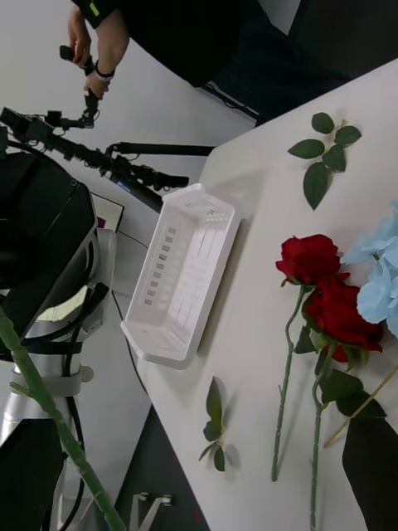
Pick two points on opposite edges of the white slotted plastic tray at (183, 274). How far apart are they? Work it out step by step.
True size ≈ 35.3 cm
Opposite edges: (150, 362), (208, 192)
Size in the image = sqrt((208 - 150)^2 + (362 - 192)^2) = 180 px
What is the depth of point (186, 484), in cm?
186.6
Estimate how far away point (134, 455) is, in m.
2.61
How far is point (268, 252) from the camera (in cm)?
56.9
